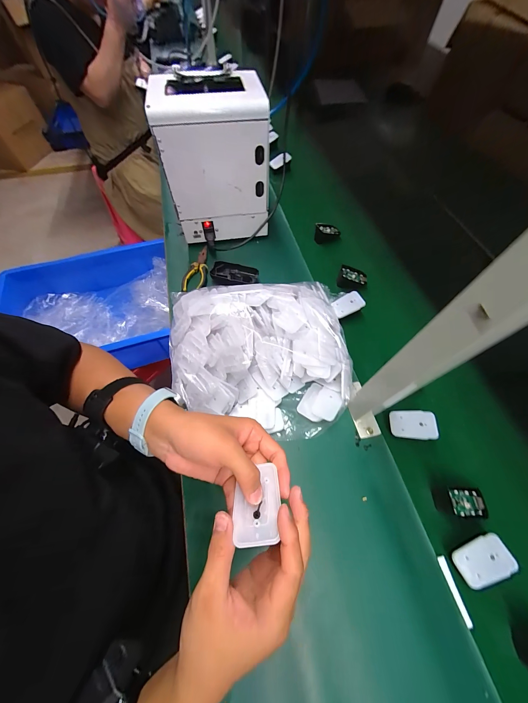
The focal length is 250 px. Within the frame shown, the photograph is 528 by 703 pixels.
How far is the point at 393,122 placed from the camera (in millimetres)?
1194

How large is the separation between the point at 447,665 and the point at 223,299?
60.9 centimetres

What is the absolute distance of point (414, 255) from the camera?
1.728 metres

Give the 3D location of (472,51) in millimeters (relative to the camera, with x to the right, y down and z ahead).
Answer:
(856, -1232, 1022)

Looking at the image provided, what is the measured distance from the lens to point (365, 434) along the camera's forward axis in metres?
0.433

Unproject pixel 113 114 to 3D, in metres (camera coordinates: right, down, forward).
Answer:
(-0.609, -0.958, 1.002)

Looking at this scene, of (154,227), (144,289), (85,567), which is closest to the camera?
(85,567)

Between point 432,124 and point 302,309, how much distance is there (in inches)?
62.84

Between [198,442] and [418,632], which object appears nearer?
[198,442]

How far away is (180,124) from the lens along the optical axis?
0.437 metres

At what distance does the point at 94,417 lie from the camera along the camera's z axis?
0.995 ft

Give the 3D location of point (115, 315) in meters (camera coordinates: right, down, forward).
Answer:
(-0.507, -0.124, 0.848)

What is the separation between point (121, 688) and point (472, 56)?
196.6cm

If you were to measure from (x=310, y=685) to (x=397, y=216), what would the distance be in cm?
211.6

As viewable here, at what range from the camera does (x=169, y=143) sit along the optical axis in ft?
1.528

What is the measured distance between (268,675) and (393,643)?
0.550 ft

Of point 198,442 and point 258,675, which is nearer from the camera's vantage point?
point 198,442

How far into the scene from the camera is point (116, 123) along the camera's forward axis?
1039 millimetres

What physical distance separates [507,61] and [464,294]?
1544 mm

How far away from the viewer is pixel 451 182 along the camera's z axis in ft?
4.557

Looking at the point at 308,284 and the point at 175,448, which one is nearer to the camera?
the point at 175,448

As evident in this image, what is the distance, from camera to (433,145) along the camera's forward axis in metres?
1.312

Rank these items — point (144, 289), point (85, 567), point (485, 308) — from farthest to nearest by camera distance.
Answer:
1. point (144, 289)
2. point (85, 567)
3. point (485, 308)
